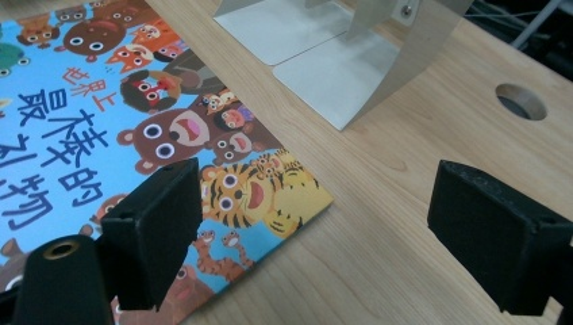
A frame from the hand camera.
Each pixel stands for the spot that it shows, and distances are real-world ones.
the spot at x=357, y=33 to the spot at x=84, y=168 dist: 0.24 m
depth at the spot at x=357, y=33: 0.27 m
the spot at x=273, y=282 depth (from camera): 0.16 m
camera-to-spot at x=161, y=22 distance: 0.25 m
